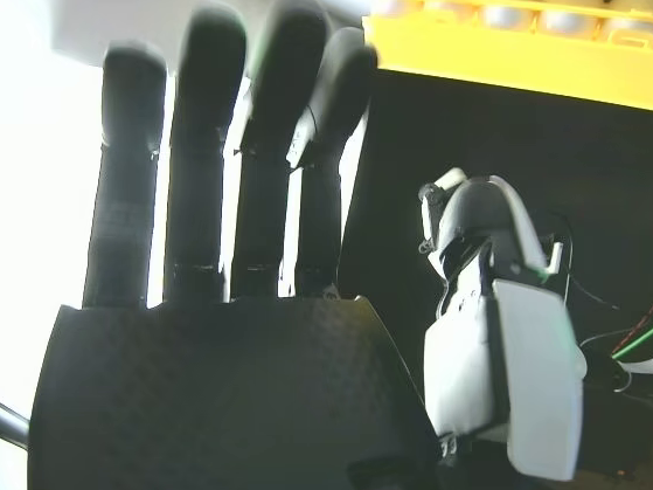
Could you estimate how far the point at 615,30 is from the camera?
It's 0.246 m away.
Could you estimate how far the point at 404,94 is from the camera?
It's 0.667 m away.
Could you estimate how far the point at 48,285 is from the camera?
It's 0.352 m away.
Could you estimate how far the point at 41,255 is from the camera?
It's 0.344 m away.
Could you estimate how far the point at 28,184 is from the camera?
It's 0.325 m away.
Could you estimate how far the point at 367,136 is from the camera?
It's 0.695 m away.
